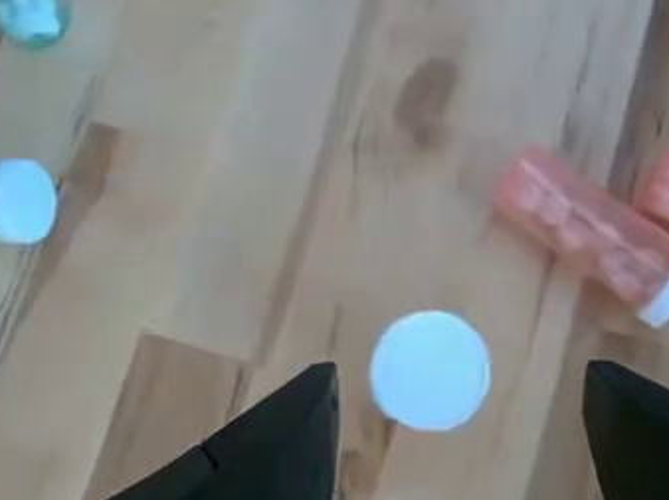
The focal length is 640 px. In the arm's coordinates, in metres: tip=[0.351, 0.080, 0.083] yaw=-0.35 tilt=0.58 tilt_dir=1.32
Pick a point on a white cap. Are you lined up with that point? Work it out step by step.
White cap: pixel (430, 358)
Going straight down, the gripper lands at: (467, 393)
Offset right in the image ≈ -0.008 m
Offset up in the image ≈ 0.008 m
Image right, in the arm's axes = (cos(yaw), sin(yaw)) = (cos(-0.35), sin(-0.35)) = (0.939, -0.343)
Image up, in the arm's axes = (-sin(yaw), cos(yaw)) = (0.343, 0.939)
Move = offset right × image right + offset up × image up = -0.008 × (0.939, -0.343) + 0.008 × (0.343, 0.939) = (-0.005, 0.010) m
Goal = tip + move = (0.351, 0.080) + (-0.005, 0.010) = (0.346, 0.090) m
Length of the move = √((-0.005)² + 0.010²) = 0.011 m
Lined up (within 0.02 m)? 0.011 < 0.02, so yes
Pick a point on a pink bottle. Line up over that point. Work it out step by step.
Pink bottle: pixel (650, 265)
Going straight down, the gripper lands at: (467, 393)
Offset right in the image ≈ 0.056 m
Offset up in the image ≈ 0.040 m
Image right, in the arm's axes = (cos(yaw), sin(yaw)) = (cos(-0.35), sin(-0.35)) = (0.939, -0.343)
Image up, in the arm's axes = (-sin(yaw), cos(yaw)) = (0.343, 0.939)
Move = offset right × image right + offset up × image up = 0.056 × (0.939, -0.343) + 0.040 × (0.343, 0.939) = (0.066, 0.018) m
Goal = tip + move = (0.351, 0.080) + (0.066, 0.018) = (0.417, 0.098) m
Length of the move = √(0.066² + 0.018²) = 0.068 m
Lined up to begin with (within 0.02 m)? 0.068 ≥ 0.02, so no
